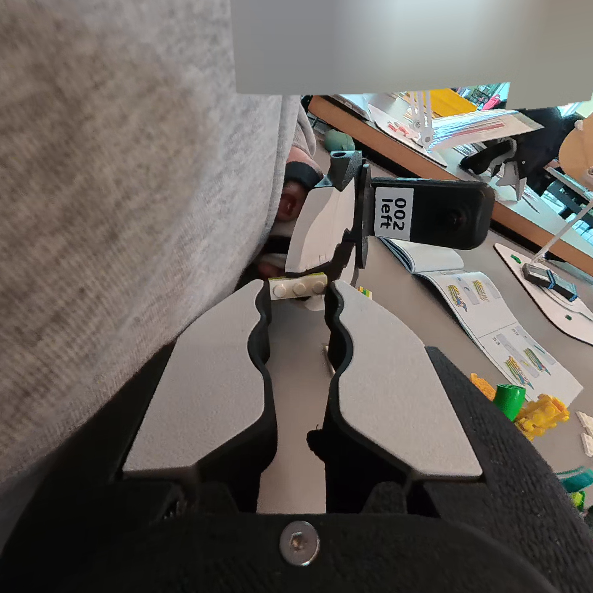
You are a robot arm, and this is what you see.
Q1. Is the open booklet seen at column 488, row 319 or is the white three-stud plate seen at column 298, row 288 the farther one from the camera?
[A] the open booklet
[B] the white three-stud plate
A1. [A] the open booklet

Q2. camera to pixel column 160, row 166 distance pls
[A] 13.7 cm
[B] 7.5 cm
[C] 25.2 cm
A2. [B] 7.5 cm

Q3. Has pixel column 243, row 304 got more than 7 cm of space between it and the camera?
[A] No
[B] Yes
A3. [B] Yes

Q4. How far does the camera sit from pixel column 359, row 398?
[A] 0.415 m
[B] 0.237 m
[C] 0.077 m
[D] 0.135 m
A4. [C] 0.077 m

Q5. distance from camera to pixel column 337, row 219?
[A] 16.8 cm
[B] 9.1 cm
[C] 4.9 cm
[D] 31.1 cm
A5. [A] 16.8 cm

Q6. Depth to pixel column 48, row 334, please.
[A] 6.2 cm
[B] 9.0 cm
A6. [A] 6.2 cm

